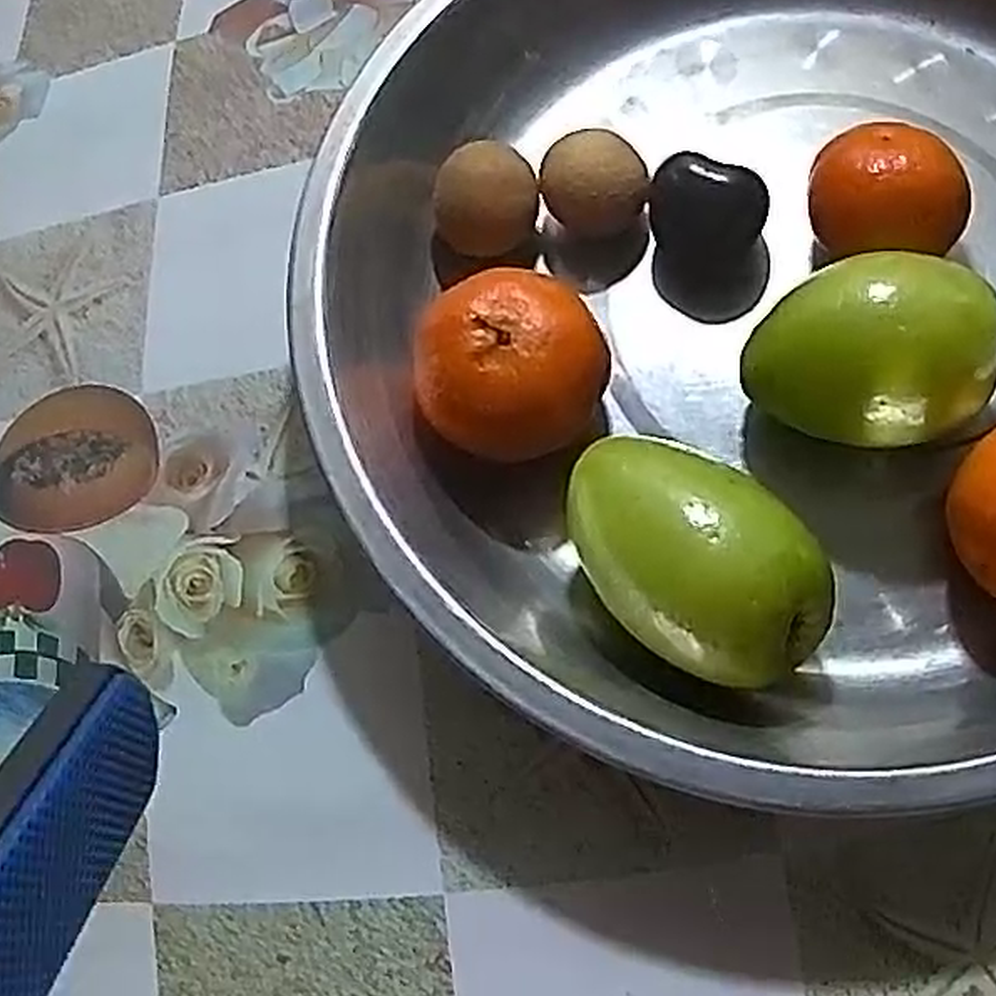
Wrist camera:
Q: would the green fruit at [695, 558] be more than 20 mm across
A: yep
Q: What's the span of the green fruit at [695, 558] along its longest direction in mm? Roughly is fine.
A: approx. 56 mm
